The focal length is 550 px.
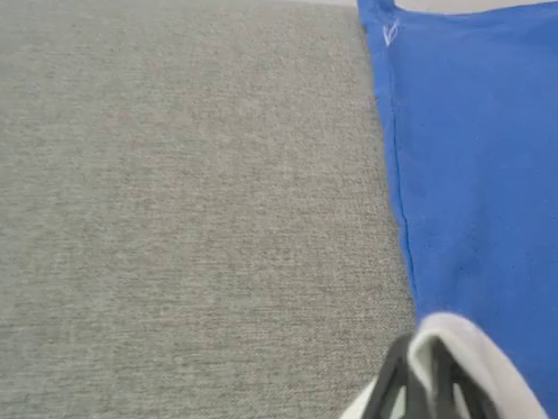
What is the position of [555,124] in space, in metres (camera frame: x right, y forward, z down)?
(0.130, 0.252, -0.043)

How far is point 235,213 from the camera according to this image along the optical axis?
21.8 cm

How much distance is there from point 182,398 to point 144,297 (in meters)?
0.039

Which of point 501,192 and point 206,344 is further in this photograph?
point 501,192

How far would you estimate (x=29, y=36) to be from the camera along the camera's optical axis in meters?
0.333

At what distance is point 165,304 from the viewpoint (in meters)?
0.191

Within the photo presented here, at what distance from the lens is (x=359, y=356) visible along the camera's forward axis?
17.1 centimetres

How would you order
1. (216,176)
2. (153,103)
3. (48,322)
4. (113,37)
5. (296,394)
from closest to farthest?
1. (296,394)
2. (48,322)
3. (216,176)
4. (153,103)
5. (113,37)

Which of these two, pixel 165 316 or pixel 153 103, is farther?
pixel 153 103

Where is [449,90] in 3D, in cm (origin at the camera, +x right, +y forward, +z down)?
(8.3, 27.4, -6.0)

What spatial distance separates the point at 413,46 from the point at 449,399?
26.5cm

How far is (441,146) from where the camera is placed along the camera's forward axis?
0.793 feet

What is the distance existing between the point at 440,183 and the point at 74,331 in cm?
13.7

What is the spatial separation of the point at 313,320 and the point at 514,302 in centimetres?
6.9

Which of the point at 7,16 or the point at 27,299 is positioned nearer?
the point at 27,299

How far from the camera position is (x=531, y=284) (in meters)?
0.183

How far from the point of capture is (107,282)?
199 mm

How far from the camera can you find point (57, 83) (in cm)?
29.3

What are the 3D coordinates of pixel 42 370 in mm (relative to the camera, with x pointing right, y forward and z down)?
(-66, 179, 46)

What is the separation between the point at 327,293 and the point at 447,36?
20.0 centimetres

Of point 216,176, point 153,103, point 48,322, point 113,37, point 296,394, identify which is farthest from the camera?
point 113,37

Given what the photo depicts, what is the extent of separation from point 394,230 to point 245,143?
78 millimetres

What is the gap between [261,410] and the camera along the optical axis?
163 mm
